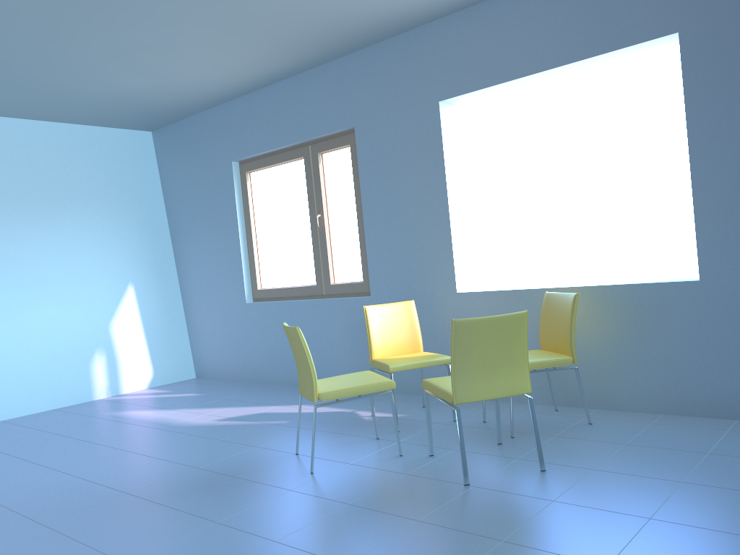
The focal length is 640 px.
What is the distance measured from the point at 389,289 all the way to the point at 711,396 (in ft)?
7.07

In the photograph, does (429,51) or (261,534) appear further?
(429,51)

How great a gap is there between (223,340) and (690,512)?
451cm

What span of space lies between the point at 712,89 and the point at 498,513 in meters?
2.32

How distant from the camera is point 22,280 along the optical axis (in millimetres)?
5313

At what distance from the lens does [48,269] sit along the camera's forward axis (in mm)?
5486

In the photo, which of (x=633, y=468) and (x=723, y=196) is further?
(x=723, y=196)

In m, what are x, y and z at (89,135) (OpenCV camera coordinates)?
(-2.62, -1.33, 6.00)

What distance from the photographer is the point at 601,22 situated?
11.5 ft

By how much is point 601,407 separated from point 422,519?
67.8 inches

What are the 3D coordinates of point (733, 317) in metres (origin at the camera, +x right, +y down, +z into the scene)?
(1.81, 0.20, 3.19)

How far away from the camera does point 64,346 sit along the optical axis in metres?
5.46

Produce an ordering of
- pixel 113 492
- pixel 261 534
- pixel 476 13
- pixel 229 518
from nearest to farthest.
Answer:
pixel 261 534
pixel 229 518
pixel 113 492
pixel 476 13

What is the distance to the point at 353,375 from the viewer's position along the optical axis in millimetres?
3396

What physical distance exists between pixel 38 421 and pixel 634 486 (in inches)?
170

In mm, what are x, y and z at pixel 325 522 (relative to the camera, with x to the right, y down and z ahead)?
(-169, 932, 2433)

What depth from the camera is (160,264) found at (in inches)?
247

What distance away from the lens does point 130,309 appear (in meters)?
5.96

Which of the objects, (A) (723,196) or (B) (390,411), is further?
(B) (390,411)

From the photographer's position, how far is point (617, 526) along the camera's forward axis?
216 cm

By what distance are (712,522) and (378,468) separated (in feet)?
4.64

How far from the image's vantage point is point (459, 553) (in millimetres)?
2075

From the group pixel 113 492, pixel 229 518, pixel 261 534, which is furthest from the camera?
pixel 113 492
